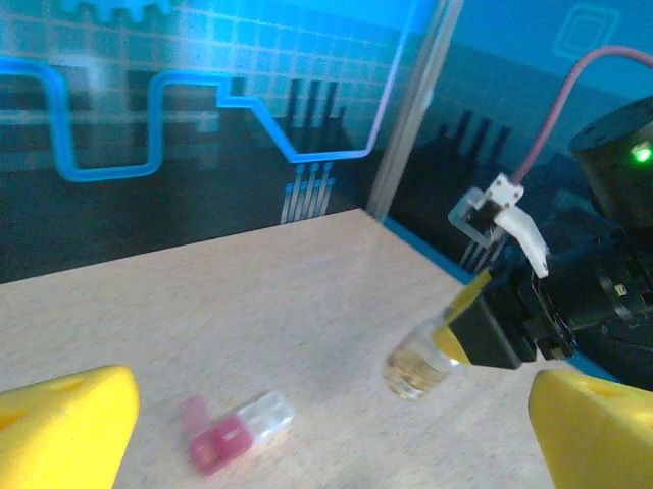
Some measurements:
Range to the point at column 593, row 186?
=> 243 millimeters.
For my depth test, please say which of the point at column 18, row 189 and the point at column 342, row 85 is the farther object.
=> The point at column 342, row 85.
which one closer to camera, the point at column 52, row 162 or the point at column 639, row 369?
=> The point at column 52, row 162.
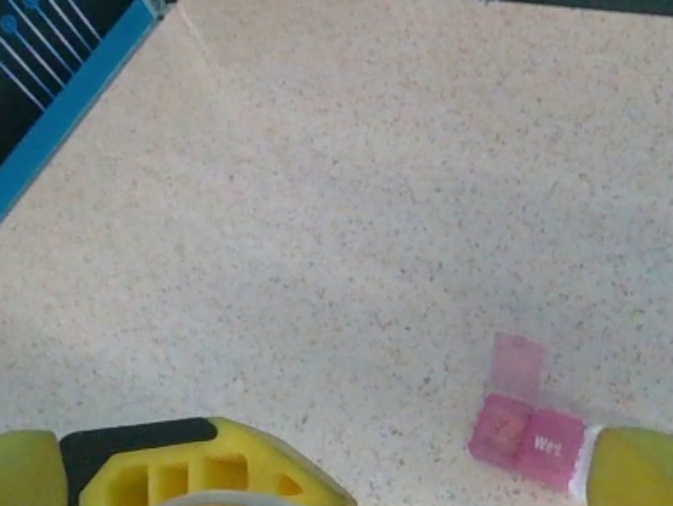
Range to the point at column 576, row 351?
=> 430 millimeters.
For my depth test, please say which of the point at column 23, row 23 and the point at column 443, row 185 is the farther object.
=> The point at column 23, row 23.
which one closer to camera, the point at column 333, row 44 or the point at column 74, row 346?
=> The point at column 74, row 346.
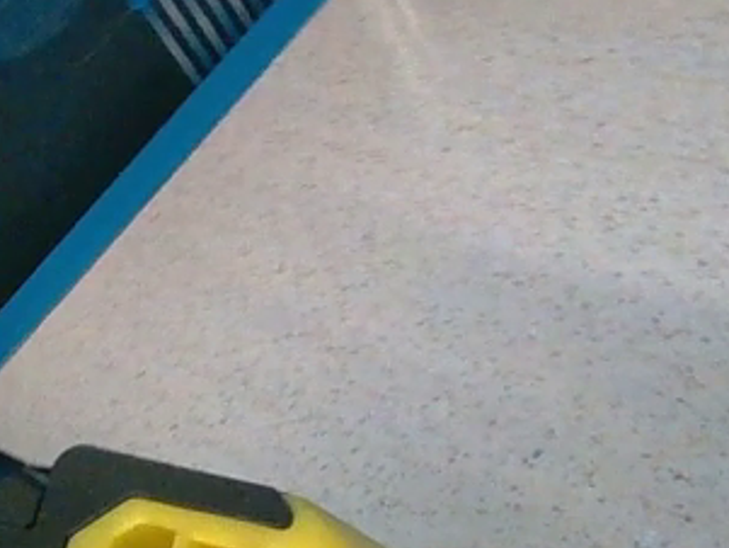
Range to the point at column 192, row 379?
=> 580 millimeters.
For my depth test, please say which of the point at column 37, row 217 and the point at column 347, row 389 is the farther object.
=> The point at column 37, row 217.
which one closer to camera, the point at column 187, row 37 or the point at column 335, row 432?
=> The point at column 335, row 432.
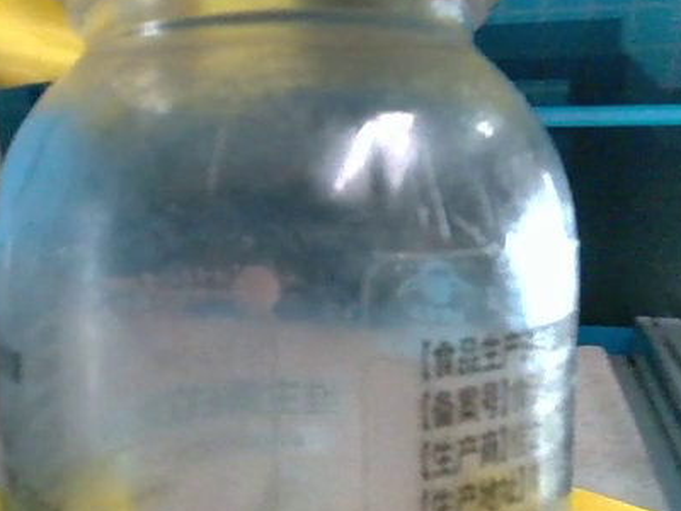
Range to the point at column 608, row 314?
=> 698 millimeters.
For my depth test, please say which of the point at column 605, row 419 and the point at column 503, row 147 is the farther object.
=> The point at column 605, row 419.
which one closer to camera, the point at column 382, row 242 or the point at column 663, row 406?
=> The point at column 382, row 242.
